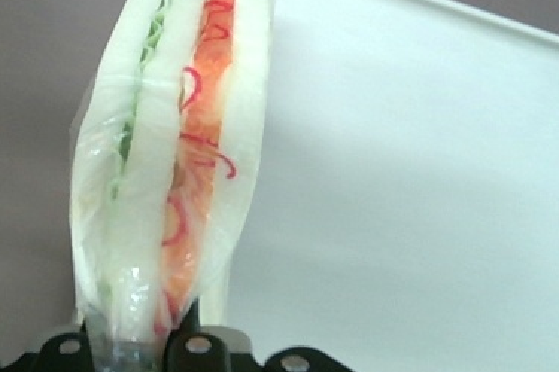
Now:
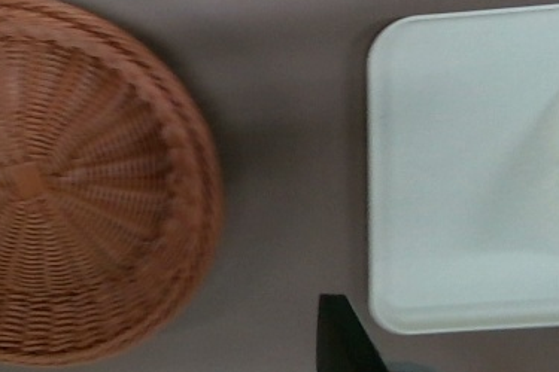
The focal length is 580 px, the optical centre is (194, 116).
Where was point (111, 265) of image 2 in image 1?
out of view
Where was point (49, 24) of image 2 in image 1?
out of view
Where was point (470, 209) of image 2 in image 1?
[253, 271]
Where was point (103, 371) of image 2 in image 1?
out of view
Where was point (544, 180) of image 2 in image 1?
[367, 269]
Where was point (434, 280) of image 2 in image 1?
hidden
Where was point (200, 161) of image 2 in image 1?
out of view
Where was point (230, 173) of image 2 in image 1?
out of view
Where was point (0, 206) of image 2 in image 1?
out of view
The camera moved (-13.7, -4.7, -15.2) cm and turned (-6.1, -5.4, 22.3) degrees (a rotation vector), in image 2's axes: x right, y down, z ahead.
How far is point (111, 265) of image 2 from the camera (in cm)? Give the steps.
In image 1: out of view, so can't triangulate
Depth by eye ≈ 47.3 cm
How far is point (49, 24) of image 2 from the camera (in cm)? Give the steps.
In image 1: out of view, so can't triangulate
Depth by eye ≈ 37.5 cm
